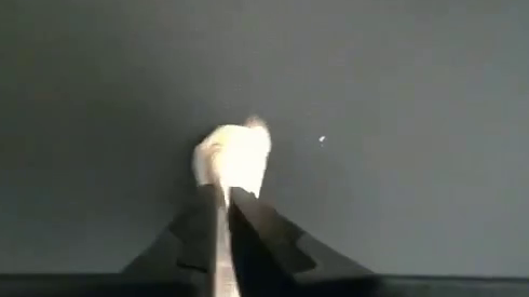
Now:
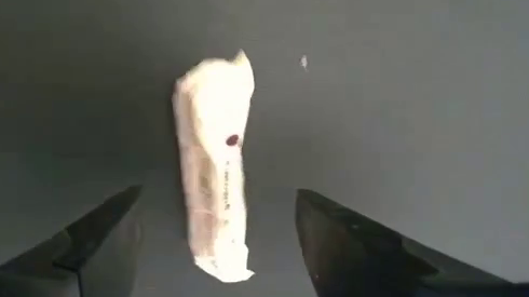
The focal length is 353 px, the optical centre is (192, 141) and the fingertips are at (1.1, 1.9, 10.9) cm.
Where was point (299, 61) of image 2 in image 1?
[317, 141]
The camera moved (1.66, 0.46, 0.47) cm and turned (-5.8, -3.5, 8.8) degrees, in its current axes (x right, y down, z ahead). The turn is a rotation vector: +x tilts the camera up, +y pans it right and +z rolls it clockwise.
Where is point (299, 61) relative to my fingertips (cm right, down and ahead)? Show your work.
Same point in image 1: (317, 141)
Lens distortion: small
With the camera's turn undone = (317, 141) rotated by (5.8, 3.5, -8.8) degrees = (339, 83)
Disparity in x = 339 - 299 = 40 px
Pixels from centre = 339 - 192 = 147 px
Depth = (focal length * move right - pixels from centre * move ahead) / disparity = (353 * 1.66 - 147 * 0.47) / 40 = (585.98 - 69.09) / 40 = 516.89 / 40 = 12.9 cm
Right of the camera = (x - centre x) * depth / focal length = (299 - 192) * 12.9 / 353 = 3.9 cm
Down from the camera = (y - centre y) * depth / focal length = (61 - 141) * 12.9 / 353 = -2.9 cm
From the fingertips = (right, down, depth) - fingertips = (3.9, -2.9, 12.9) - (1.1, 1.9, 10.9) = (2.8, -4.8, 2.0) cm
Is that point where the fingertips would close? no
